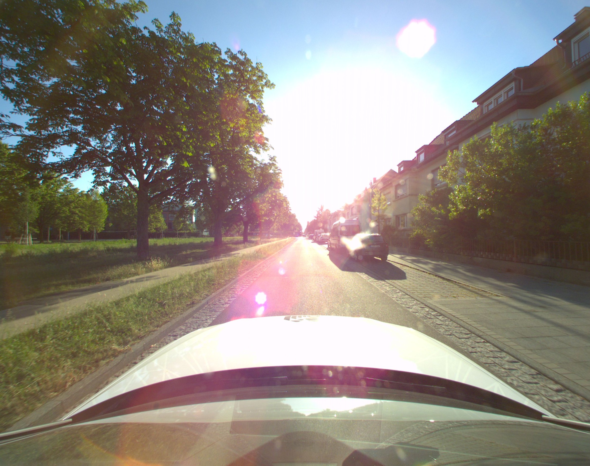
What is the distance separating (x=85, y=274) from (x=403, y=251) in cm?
1684

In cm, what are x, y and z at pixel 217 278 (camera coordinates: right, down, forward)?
(-263, 150, 711)

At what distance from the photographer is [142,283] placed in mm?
5673

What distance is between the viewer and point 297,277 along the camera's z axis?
7453 mm

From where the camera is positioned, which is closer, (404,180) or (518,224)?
(518,224)

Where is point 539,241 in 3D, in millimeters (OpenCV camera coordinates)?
(8079, 321, 7433)

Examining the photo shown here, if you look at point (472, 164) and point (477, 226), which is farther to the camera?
point (477, 226)

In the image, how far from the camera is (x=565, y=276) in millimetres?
6050

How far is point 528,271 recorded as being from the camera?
23.0 feet

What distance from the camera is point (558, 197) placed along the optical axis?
5.91m

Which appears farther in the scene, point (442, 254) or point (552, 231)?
point (442, 254)

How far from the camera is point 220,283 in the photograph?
6.55 meters

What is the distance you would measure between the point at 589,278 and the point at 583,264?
0.39m

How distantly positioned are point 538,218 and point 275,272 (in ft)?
30.5

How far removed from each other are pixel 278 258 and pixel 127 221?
40.3 meters

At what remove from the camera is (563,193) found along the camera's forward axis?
6010 mm

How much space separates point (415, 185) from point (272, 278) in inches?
684

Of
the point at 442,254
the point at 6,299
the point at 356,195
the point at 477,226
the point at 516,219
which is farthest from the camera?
the point at 356,195

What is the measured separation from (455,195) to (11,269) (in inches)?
673

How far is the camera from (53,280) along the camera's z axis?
20.6 feet

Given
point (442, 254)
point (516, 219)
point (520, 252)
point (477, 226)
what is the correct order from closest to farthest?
1. point (520, 252)
2. point (516, 219)
3. point (477, 226)
4. point (442, 254)

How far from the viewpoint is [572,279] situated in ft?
19.3

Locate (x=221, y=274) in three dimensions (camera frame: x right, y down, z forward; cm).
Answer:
(-278, 151, 789)
